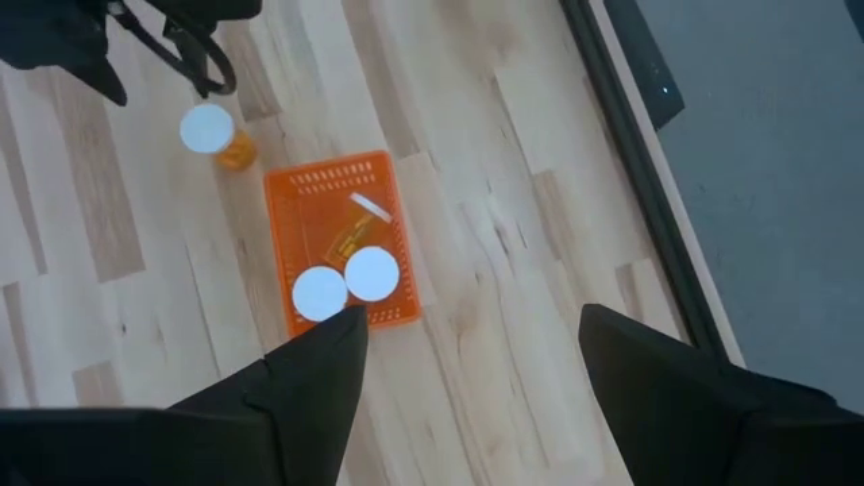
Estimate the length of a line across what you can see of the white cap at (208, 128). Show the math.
True size ≈ 4.7 cm
Opposite edges: (180, 128), (234, 128)
Apparent size = 234 - 180 = 54 px
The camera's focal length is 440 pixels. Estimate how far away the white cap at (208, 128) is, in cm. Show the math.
Depth = focal length * true size / apparent size = 440 * 4.7 / 54 = 38.3 cm
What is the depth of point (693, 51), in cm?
136.6
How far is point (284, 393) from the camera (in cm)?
6.3
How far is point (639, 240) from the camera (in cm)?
44.4
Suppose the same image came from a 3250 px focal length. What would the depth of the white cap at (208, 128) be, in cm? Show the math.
Depth = focal length * true size / apparent size = 3250 * 4.7 / 54 = 282.9 cm
